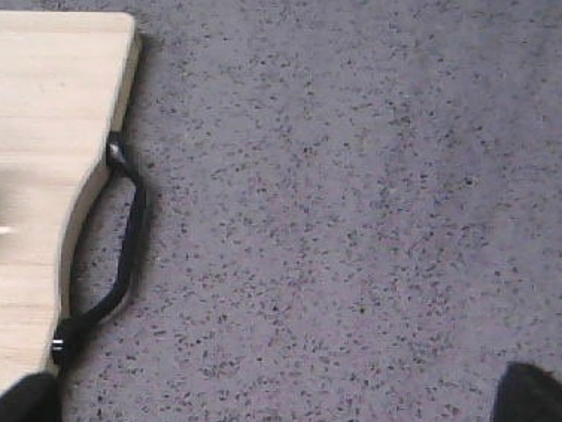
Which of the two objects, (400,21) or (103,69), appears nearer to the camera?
(103,69)

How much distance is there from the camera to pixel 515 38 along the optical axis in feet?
1.285

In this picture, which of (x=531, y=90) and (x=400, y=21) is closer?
(x=531, y=90)

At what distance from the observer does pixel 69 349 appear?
276mm

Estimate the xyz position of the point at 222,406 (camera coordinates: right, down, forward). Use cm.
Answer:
(-2.2, 7.3, 27.1)

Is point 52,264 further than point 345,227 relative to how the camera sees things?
No

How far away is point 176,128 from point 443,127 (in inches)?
5.12

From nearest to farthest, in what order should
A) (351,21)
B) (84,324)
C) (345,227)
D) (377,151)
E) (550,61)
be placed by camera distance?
(84,324) < (345,227) < (377,151) < (550,61) < (351,21)

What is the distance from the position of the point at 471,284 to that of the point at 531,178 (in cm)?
6.6

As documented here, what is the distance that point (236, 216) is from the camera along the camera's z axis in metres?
0.325

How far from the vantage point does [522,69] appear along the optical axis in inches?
14.81

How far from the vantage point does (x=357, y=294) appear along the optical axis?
0.298 m

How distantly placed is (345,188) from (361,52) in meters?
0.093

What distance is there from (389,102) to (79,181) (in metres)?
0.155

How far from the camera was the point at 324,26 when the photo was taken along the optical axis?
0.403m

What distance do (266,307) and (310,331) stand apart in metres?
0.021

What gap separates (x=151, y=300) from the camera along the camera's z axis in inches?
11.80

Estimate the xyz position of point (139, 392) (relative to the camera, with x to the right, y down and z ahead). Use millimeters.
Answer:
(-53, 69, 275)

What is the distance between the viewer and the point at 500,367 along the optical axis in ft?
0.908

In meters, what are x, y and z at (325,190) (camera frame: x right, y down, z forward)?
(0.020, -0.010, 0.332)

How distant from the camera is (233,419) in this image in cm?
26.8

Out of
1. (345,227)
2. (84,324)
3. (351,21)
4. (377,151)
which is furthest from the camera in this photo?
(351,21)

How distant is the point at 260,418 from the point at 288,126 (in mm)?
149
